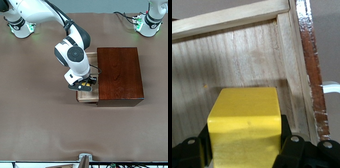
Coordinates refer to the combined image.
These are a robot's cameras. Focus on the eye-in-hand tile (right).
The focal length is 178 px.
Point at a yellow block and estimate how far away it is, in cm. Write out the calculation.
Location: (244, 122)
Opposite edges: (207, 127), (281, 127)
Size in pixels = 281 - 207 = 74 px
True size: about 5.0 cm
Depth = focal length * true size / size in pixels = 178 * 5.0 / 74 = 12.0 cm
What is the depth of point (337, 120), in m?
0.31
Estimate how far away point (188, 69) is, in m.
0.20
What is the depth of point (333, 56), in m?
0.29
